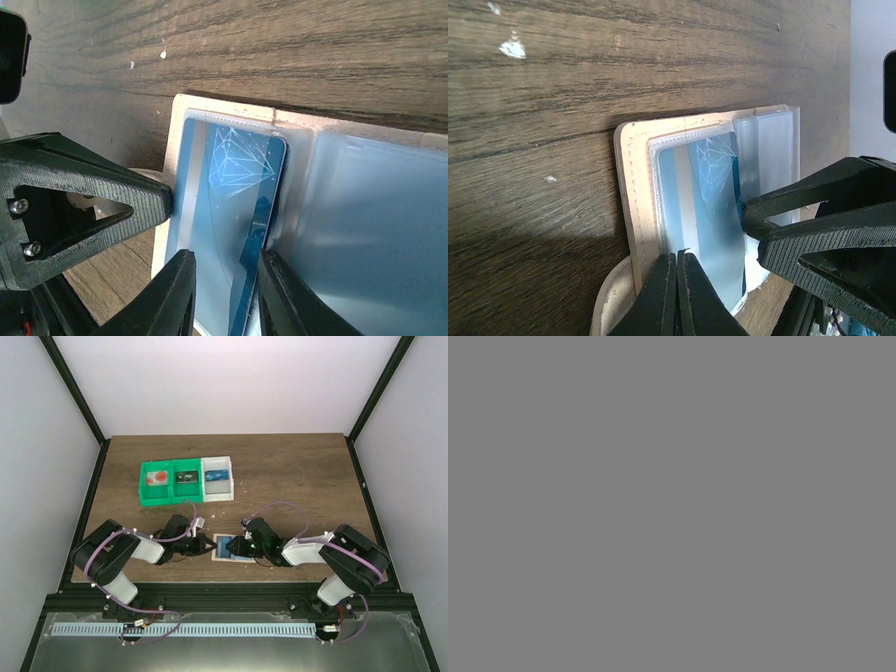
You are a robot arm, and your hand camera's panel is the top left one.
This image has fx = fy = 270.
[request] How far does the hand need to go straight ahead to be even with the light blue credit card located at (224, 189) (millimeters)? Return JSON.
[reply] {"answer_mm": 23}
